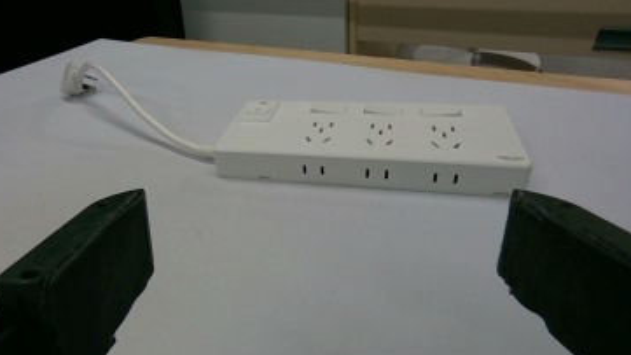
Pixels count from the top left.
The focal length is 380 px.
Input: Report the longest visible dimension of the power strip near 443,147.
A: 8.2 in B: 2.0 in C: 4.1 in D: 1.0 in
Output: A: 8.2 in
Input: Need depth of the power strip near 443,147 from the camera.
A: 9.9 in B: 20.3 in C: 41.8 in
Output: A: 9.9 in
